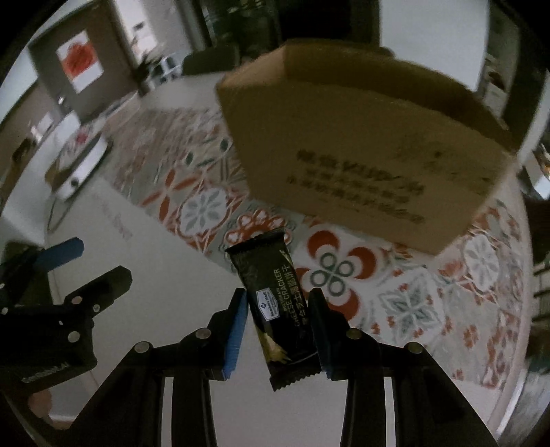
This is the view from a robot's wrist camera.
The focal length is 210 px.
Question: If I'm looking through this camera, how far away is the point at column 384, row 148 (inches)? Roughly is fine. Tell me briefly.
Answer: Its depth is about 5 in.

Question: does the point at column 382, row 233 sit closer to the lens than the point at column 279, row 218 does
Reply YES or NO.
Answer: YES

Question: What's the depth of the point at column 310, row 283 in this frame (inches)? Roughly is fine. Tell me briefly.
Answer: Estimated at 8 in.

